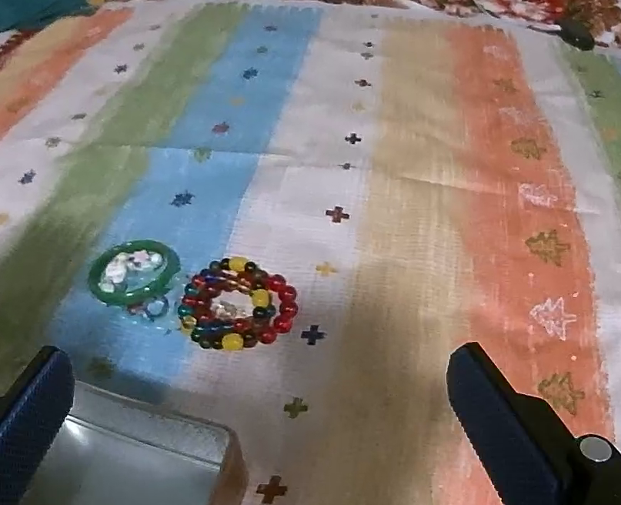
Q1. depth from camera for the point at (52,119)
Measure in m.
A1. 0.510 metres

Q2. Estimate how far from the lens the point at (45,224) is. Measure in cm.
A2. 39.7 centimetres

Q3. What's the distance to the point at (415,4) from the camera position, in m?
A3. 0.705 metres

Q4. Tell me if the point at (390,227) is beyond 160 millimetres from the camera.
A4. yes

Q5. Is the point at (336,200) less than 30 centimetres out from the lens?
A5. no

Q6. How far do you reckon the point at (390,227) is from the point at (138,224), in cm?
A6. 21.9 centimetres

